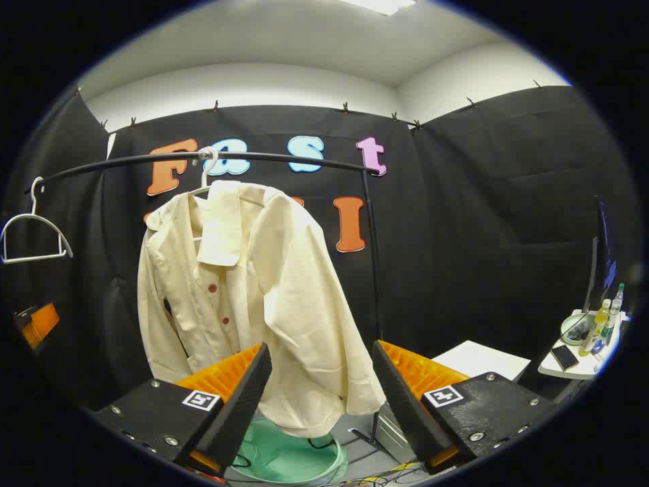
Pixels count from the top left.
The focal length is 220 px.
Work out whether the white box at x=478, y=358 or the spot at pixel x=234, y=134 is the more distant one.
The spot at pixel x=234, y=134.
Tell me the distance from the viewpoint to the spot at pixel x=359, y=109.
About 123.1 cm.
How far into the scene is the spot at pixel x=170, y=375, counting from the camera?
About 33.0 cm.
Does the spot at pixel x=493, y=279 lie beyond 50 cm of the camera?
Yes.
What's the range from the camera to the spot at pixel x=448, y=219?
About 114.4 cm.
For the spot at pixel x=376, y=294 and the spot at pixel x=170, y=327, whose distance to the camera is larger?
The spot at pixel x=376, y=294.
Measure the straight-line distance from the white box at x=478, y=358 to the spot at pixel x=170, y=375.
About 112.6 cm.
